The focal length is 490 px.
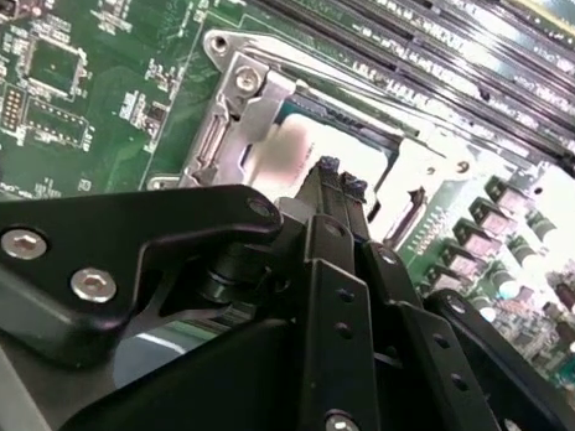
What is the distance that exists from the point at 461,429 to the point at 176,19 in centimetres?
13.7

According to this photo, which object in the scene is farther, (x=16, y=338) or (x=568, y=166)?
(x=568, y=166)

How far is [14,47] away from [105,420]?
142mm

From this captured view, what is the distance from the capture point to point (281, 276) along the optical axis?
11.2cm

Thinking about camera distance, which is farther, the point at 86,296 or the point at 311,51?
the point at 311,51

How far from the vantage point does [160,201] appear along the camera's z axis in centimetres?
9.7

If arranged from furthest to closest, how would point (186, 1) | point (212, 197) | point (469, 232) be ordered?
point (469, 232)
point (186, 1)
point (212, 197)

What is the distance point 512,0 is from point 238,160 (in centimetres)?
9.8

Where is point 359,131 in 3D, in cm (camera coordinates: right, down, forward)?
(2.4, -2.8, 16.7)

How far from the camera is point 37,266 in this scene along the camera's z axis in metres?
0.069

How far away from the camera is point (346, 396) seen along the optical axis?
68 mm

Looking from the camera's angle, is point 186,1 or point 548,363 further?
point 548,363

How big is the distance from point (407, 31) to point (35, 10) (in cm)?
11.4

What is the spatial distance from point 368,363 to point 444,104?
4.46 inches

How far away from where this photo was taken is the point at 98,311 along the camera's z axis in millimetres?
67

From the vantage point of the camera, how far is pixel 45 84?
6.41 inches

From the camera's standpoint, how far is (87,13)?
0.499ft

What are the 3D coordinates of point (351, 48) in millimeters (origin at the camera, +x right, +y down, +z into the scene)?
(20, -52, 155)

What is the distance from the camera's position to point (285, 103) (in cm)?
16.0

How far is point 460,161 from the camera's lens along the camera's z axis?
0.175 metres

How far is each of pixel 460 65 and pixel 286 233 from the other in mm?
85

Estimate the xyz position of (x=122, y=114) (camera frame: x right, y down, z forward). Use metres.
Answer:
(-0.056, -0.034, 0.168)

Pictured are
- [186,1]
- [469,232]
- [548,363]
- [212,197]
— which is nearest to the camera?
[212,197]
